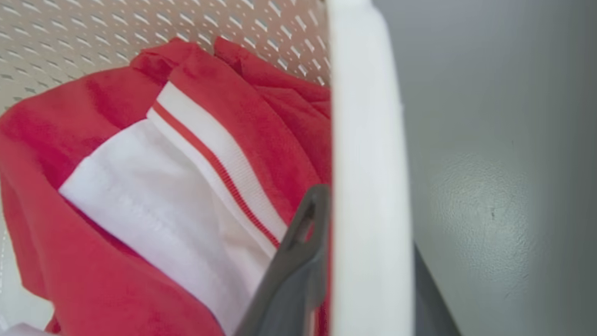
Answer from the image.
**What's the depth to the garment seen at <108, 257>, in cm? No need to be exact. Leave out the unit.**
14

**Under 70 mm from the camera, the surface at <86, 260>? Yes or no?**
no

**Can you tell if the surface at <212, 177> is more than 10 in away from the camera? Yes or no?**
no

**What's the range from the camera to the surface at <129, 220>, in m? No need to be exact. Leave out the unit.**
0.15

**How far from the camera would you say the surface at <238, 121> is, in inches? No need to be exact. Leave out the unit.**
6

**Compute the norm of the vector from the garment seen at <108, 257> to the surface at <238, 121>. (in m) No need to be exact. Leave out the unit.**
0.07

